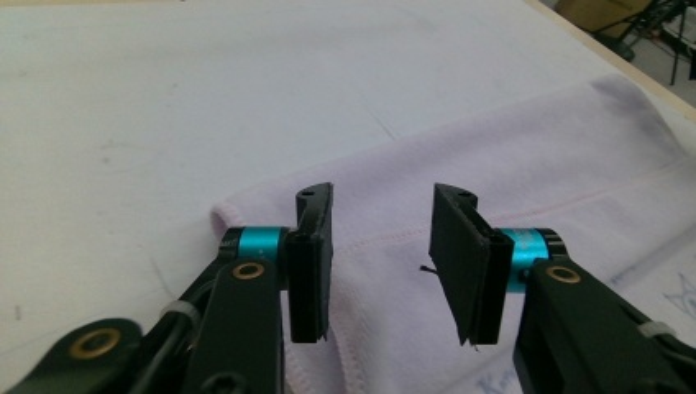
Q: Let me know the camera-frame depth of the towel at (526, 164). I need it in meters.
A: 0.236 m
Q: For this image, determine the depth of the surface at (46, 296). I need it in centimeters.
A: 12.5 cm
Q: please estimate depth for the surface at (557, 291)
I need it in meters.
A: 0.064 m
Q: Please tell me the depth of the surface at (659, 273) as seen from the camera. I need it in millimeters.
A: 211 mm
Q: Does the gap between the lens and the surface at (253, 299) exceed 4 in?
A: no
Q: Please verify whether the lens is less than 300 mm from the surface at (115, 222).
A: yes
